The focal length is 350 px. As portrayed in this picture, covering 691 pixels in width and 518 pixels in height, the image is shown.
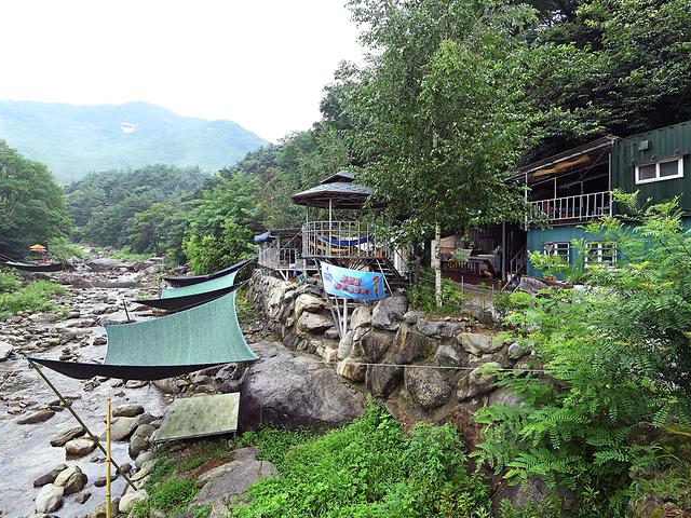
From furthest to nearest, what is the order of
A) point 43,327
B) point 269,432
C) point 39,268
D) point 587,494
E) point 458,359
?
point 39,268 → point 43,327 → point 269,432 → point 458,359 → point 587,494

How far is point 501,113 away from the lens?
581 cm

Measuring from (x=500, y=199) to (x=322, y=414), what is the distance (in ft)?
16.3

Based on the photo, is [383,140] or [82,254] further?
[82,254]

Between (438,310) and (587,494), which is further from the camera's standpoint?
(438,310)

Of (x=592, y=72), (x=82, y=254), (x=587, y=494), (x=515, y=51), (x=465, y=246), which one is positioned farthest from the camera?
(x=82, y=254)

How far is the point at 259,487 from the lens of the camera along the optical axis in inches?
186

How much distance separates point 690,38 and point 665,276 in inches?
468

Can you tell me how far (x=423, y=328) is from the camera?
5.81 metres

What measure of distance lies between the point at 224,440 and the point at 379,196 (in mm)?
5468

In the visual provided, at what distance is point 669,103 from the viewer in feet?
34.5

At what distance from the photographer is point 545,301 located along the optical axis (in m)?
3.46

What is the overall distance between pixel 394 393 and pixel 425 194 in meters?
3.48

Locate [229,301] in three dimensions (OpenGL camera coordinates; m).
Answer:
(-2.86, -1.06, -8.80)

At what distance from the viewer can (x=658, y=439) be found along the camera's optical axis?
9.04ft

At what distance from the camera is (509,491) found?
3610 mm

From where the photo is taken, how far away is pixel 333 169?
639 inches

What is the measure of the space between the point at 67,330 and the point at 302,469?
1597 centimetres

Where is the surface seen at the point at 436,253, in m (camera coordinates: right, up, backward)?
(1.67, 0.11, -6.24)

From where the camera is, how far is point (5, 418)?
909 cm

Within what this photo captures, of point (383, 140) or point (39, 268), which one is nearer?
point (383, 140)

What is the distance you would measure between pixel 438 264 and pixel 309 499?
4.07m

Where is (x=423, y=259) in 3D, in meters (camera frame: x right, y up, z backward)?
(2.42, -0.01, -10.53)
